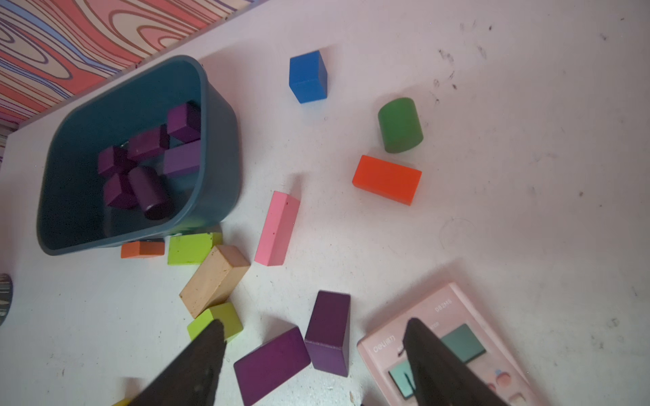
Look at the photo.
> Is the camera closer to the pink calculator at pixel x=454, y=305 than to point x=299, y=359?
yes
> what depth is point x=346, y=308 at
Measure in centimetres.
The distance between the lens and point x=346, y=308 is 18.6 cm.
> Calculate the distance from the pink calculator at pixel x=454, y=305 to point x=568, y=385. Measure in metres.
The distance separating the pink calculator at pixel x=454, y=305 and point x=568, y=385 is roughly 0.077 m.
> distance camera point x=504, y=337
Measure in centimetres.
Along the camera's viewing axis, point x=504, y=337 is 15.6 cm out.
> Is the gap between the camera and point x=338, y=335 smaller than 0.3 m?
yes
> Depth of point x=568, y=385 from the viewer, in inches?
Point x=568, y=385 sits 5.6 in from the camera.
